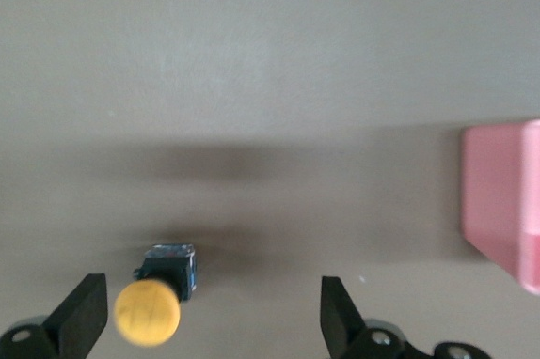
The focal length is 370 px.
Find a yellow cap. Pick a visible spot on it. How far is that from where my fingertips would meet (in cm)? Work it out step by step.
Where the fingertips would meet: at (217, 286), depth ≈ 16.4 cm
Yellow cap: at (148, 307), depth ≈ 20.7 cm
Ahead = object depth - fingertip depth = 20.7 - 16.4 = 4.3 cm
Right of the fingertips ≈ -4.2 cm
Down from the fingertips ≈ 2.8 cm
Straight-line distance = sqrt(ahead^2 + right^2 + down^2) = sqrt(4.3^2 + (-4.2)^2 + 2.8^2) = 6.6 cm
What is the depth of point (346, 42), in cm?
27.3
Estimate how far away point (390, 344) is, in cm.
10.1
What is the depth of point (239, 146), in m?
0.279
